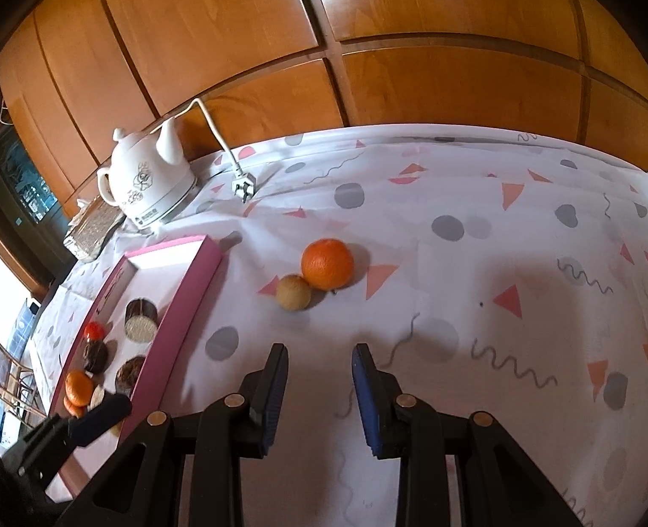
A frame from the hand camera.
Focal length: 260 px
Query: How far away does point 351,144 sit from the point where this was shot in metres?
Result: 0.351 metres
Query: Tell me if point 131,248 is nearer to the camera than 0.7 metres. Reply YES or NO.
Result: YES
Query: Identify whichever of point 409,434 and point 347,436 lies farther from the camera.
Result: point 347,436
Query: How far is point 464,87 from me, looking through this camera in metres?
Result: 0.257 metres
Query: Work out how far point 131,248 is from point 464,87. (in metres)
Result: 0.571 metres
Query: How far does point 446,129 lie from the point of view of this shot in metres?
Result: 0.300 metres
Query: camera to point 220,329 distance pls
(in metres)
Result: 0.193 metres
Query: How far is point 446,129 to point 347,436 in metres?
Result: 0.370 metres
